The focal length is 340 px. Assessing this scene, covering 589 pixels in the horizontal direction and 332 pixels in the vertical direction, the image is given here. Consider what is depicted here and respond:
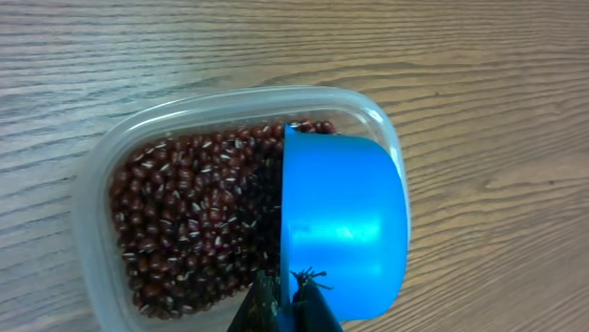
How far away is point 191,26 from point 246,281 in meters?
0.156

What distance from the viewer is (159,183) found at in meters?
0.160

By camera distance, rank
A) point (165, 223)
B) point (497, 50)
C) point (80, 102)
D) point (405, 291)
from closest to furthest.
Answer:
point (165, 223) < point (80, 102) < point (405, 291) < point (497, 50)

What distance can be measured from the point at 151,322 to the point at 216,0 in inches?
7.43

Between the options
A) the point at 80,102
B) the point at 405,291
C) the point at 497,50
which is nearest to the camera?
the point at 80,102

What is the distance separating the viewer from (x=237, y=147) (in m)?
0.182

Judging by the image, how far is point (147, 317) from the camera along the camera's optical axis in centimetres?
15.4

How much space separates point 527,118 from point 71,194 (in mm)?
408

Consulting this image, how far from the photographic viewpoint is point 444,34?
30.3cm

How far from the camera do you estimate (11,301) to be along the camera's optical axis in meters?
0.173

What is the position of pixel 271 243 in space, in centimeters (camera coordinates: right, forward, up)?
(-1.3, 19.9, -4.5)

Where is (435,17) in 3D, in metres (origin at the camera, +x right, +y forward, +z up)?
(0.123, 0.297, 0.130)

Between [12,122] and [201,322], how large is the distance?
141 mm

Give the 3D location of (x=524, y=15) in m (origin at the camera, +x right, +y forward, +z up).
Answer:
(0.237, 0.350, 0.155)

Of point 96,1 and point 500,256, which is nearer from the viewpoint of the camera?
point 96,1

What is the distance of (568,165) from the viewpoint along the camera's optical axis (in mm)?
387

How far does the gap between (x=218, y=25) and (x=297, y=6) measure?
6.0cm

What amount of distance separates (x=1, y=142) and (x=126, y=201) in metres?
0.081

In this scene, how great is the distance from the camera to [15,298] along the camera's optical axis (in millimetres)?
174

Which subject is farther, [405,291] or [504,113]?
[504,113]

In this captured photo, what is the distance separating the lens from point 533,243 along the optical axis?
36.0cm

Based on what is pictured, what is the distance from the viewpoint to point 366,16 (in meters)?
0.266

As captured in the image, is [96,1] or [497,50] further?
[497,50]
